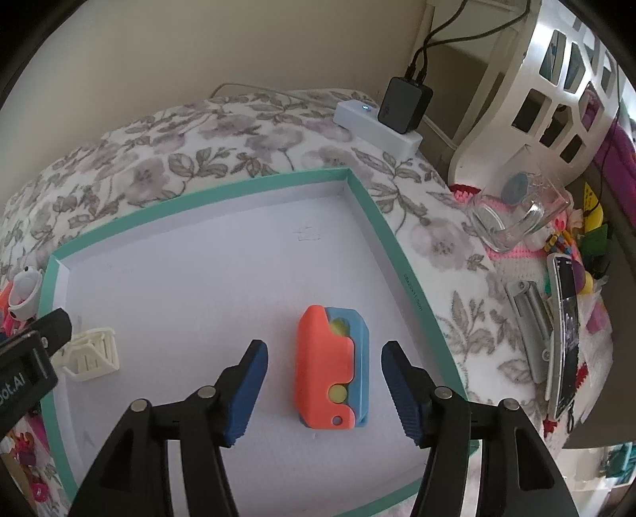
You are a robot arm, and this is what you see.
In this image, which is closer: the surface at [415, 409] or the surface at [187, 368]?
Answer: the surface at [415, 409]
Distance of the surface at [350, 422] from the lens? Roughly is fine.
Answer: 113 mm
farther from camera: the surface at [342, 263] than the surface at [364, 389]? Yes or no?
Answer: yes
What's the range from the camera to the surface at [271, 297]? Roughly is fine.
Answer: 162 mm
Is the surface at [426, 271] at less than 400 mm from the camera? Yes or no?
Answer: yes
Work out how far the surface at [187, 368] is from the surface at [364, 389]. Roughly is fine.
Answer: 109 mm
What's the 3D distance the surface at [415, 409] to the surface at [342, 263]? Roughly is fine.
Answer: 126 mm
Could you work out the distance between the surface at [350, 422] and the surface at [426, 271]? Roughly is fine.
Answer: 135 mm
